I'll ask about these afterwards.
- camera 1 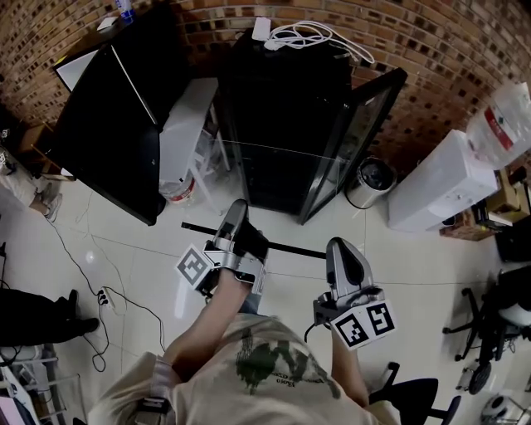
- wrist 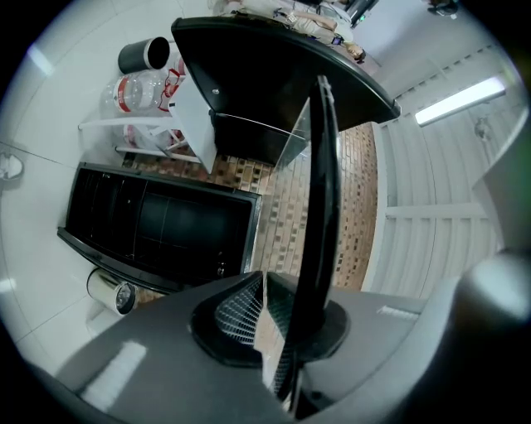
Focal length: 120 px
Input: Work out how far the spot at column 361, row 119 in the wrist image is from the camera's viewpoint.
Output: It's roughly 23.0 cm from the lens.
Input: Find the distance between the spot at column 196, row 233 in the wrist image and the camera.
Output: Looks like 59.1 cm.
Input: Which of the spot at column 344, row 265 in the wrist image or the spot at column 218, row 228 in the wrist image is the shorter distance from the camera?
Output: The spot at column 218, row 228 in the wrist image, by the look of it.
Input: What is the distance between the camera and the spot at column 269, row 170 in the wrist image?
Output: The spot at column 269, row 170 in the wrist image sits about 88.3 cm away.
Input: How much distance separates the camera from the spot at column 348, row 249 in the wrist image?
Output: 105.0 cm, roughly.
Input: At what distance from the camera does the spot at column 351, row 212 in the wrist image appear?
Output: Its depth is about 106.4 cm.
